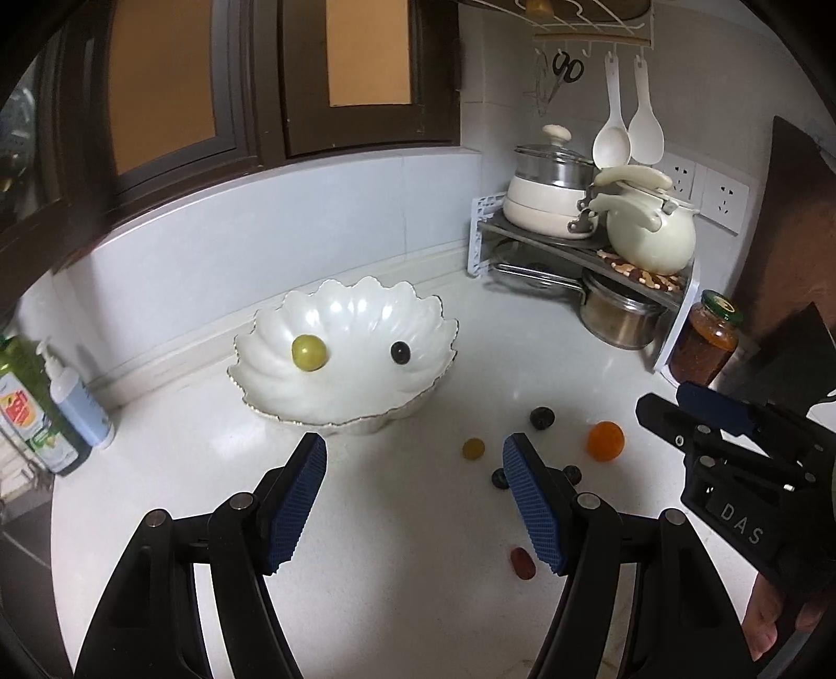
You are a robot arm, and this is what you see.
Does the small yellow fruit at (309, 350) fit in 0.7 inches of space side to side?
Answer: no
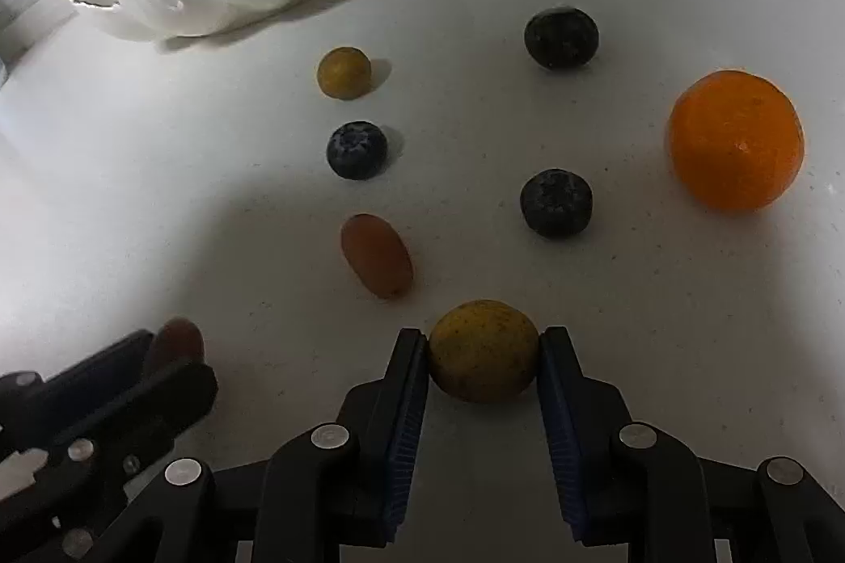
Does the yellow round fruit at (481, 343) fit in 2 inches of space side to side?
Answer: yes
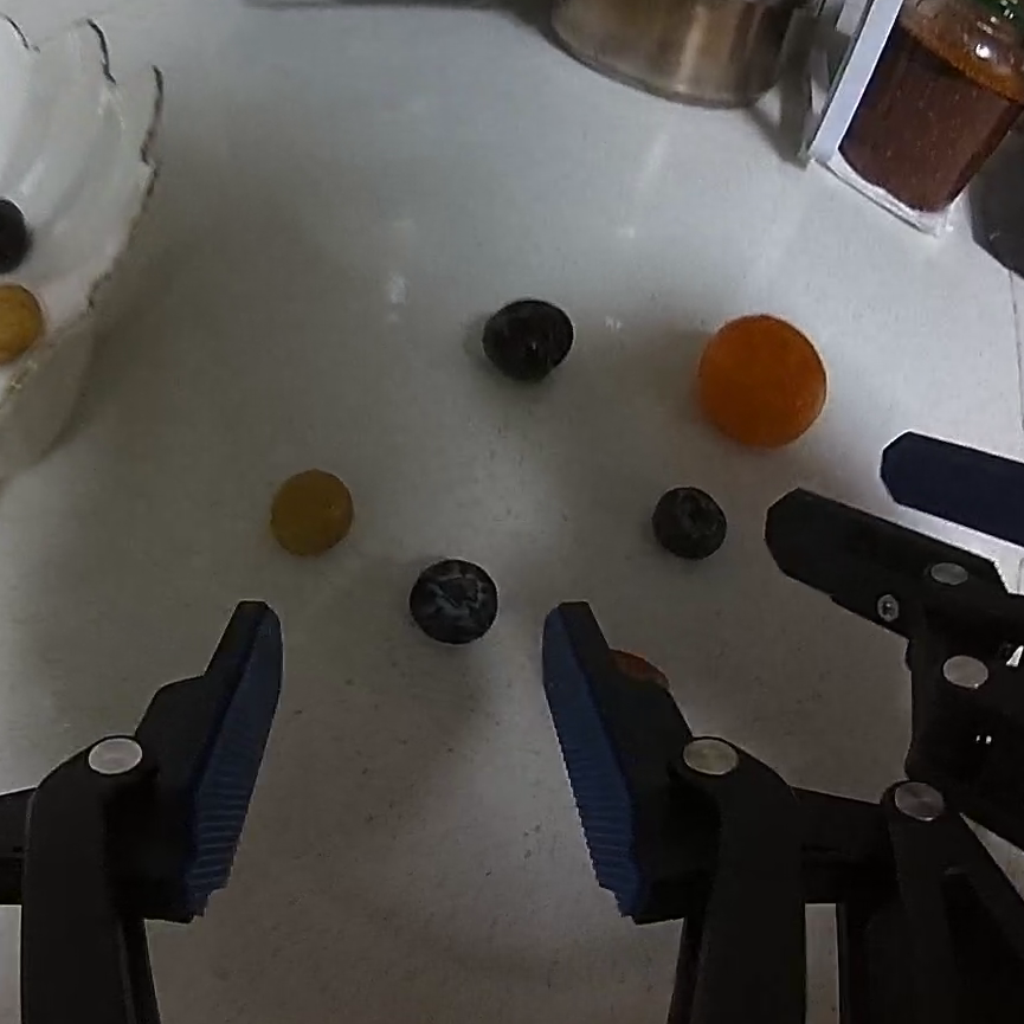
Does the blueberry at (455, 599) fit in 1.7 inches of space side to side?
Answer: yes
